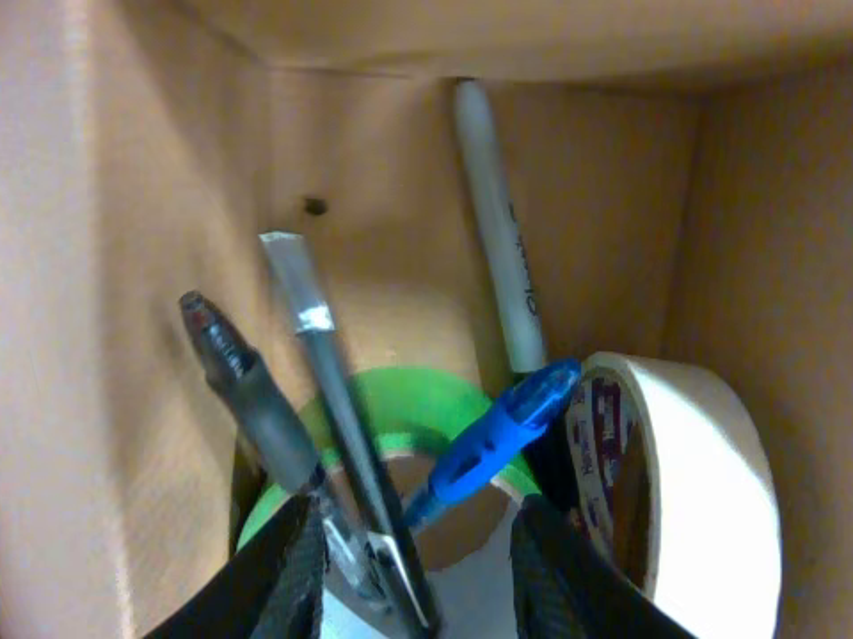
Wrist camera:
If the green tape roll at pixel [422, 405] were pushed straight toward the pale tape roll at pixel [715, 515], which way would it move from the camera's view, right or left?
right

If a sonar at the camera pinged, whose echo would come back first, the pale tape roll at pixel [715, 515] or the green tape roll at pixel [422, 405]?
the pale tape roll

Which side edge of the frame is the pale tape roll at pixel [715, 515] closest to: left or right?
right

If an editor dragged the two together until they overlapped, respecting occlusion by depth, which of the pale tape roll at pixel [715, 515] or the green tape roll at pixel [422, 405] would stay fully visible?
the pale tape roll

